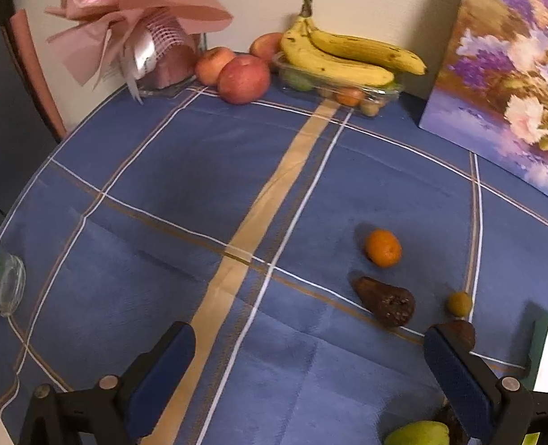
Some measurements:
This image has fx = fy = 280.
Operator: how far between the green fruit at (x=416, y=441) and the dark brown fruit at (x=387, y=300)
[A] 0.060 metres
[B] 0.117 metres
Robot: [B] 0.117 metres
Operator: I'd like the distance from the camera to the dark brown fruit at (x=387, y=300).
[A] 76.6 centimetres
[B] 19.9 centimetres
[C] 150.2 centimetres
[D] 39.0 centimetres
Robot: [B] 19.9 centimetres
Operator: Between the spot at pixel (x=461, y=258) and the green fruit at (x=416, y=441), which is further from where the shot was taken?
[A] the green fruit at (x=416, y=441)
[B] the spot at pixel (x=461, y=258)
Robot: [B] the spot at pixel (x=461, y=258)
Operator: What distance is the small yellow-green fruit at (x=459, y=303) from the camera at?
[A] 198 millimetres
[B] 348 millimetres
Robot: [A] 198 millimetres
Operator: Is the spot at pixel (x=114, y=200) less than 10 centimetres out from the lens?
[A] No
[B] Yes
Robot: [A] No
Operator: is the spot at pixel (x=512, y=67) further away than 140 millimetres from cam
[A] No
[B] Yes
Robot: [B] Yes
